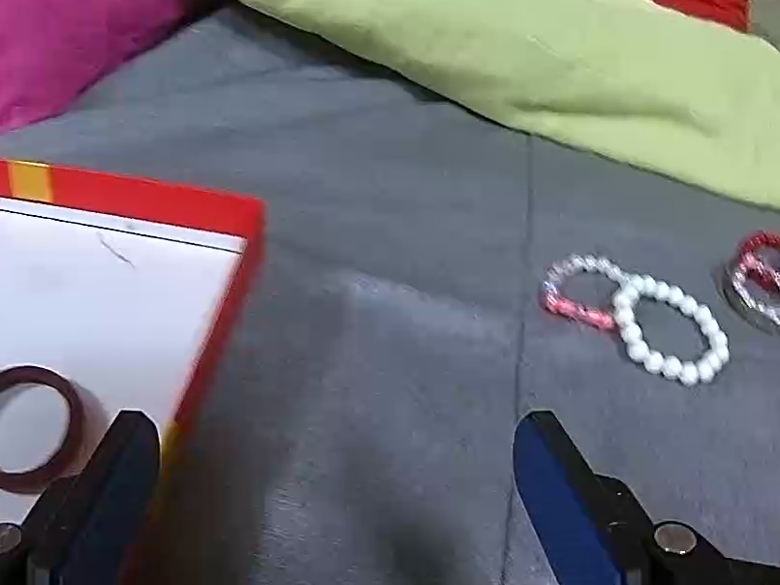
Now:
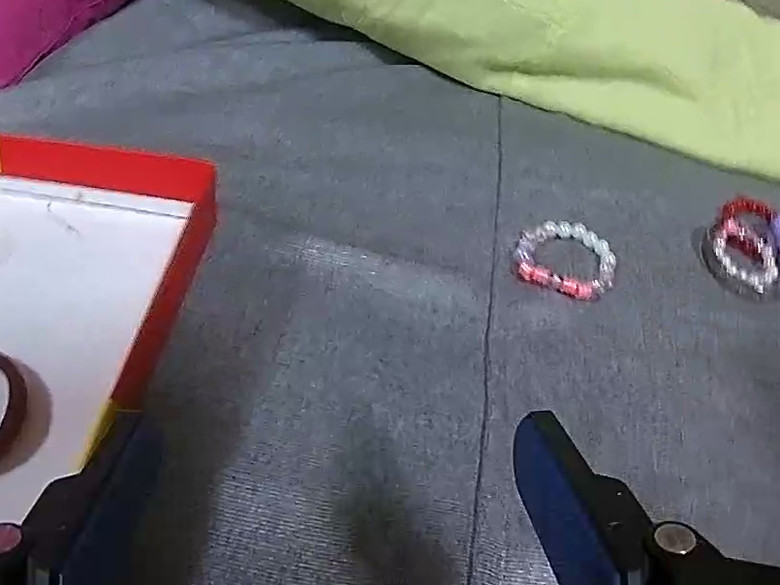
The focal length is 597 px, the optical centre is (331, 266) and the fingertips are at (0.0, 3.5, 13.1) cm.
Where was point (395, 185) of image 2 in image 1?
[432, 222]
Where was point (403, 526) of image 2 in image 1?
[440, 542]
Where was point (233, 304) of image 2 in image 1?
[280, 334]
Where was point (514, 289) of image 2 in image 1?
[544, 321]
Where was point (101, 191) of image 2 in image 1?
[152, 223]
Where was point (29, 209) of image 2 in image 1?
[81, 238]
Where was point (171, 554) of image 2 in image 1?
[223, 566]
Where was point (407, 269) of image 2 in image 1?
[443, 303]
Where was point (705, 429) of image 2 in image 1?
[725, 456]
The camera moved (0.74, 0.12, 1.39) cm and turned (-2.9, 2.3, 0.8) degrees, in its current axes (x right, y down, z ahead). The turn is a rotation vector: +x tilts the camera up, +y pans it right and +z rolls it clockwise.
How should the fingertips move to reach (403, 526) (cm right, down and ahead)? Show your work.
In image 1: (440, 542)
Lens distortion: too large to triangulate
Depth: about 16.3 cm
Right of the camera: about 2.1 cm
Down from the camera: about 7.7 cm
From the fingertips = (right, down, depth) - fingertips = (2.1, 7.7, 16.3) - (0.0, 3.5, 13.1) = (2.1, 4.2, 3.2) cm
Between the fingers? no
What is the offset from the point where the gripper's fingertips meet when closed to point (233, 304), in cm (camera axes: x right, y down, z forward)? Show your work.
In image 1: (280, 334)
Lens distortion: small
With the camera's turn undone = (280, 334) rotated by (2.9, -2.3, -0.8) degrees = (257, 305)
Disparity in x = 257 - 233 = 24 px
Pixels from centre = 257 - 331 = -74 px
Depth = (focal length * move right - pixels from centre * move ahead) / disparity = (597 * 0.74 - (-74) * 1.39) / 24 = (441.78 - (-102.86)) / 24 = 544.64 / 24 = 22.7 cm
Right of the camera = (x - centre x) * depth / focal length = (233 - 331) * 22.7 / 597 = -3.7 cm
Down from the camera = (y - centre y) * depth / focal length = (304 - 266) * 22.7 / 597 = 1.4 cm
From the fingertips = (right, down, depth) - fingertips = (-3.7, 1.4, 22.7) - (0.0, 3.5, 13.1) = (-3.7, -2.1, 9.6) cm
Between the fingers? no
